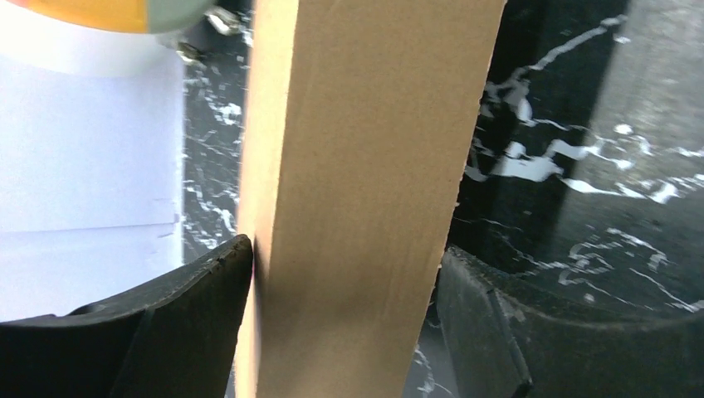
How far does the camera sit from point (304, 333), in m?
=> 0.122 metres
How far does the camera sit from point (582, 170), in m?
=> 0.153 metres
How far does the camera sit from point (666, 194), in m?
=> 0.132 metres
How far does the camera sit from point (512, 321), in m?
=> 0.080 metres
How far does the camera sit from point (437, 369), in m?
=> 0.218 metres
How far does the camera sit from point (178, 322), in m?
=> 0.086 metres
